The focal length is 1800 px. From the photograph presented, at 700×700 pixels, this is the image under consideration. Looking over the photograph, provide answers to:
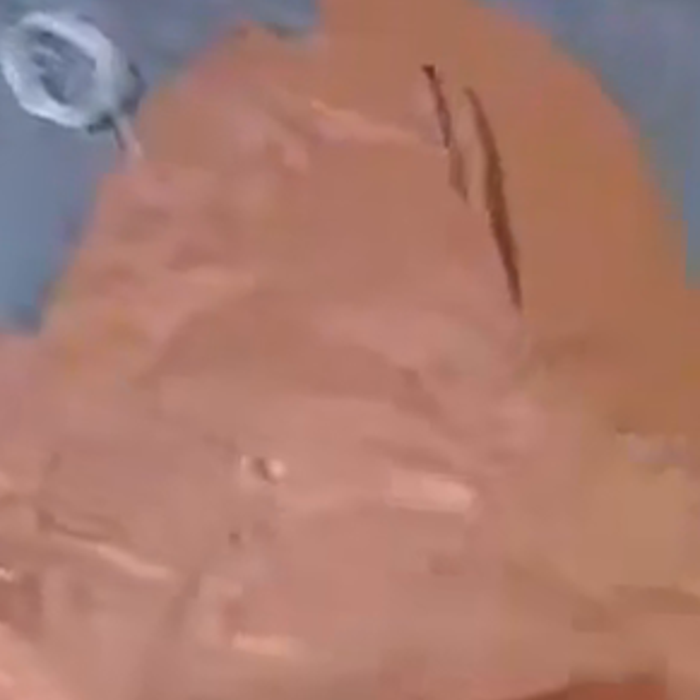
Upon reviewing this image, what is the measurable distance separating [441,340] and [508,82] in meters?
0.082

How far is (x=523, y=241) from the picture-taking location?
0.487 m

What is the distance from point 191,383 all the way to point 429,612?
8.8 centimetres

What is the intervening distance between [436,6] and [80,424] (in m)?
0.162

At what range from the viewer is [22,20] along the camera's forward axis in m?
0.533

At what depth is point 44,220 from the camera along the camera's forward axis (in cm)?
49.3

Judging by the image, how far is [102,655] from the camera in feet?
1.409

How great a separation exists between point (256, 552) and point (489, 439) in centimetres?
6.6

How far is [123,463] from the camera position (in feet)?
1.504

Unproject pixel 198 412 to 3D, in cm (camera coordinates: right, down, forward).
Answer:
(-3.9, 1.6, 46.6)

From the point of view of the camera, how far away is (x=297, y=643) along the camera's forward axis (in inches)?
16.96

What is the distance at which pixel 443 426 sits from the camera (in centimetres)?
46.2

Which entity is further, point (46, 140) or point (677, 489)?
point (46, 140)

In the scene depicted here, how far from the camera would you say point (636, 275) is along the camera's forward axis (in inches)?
19.11

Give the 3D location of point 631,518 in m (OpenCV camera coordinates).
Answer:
(0.068, 0.041, 0.449)

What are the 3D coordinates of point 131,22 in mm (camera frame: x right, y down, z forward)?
(-64, -96, 531)

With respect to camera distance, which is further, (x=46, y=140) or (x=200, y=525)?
(x=46, y=140)

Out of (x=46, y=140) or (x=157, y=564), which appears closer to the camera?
(x=157, y=564)

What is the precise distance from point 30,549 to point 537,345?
5.55 inches

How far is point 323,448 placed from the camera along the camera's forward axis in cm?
46.0

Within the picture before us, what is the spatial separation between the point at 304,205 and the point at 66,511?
0.108 meters
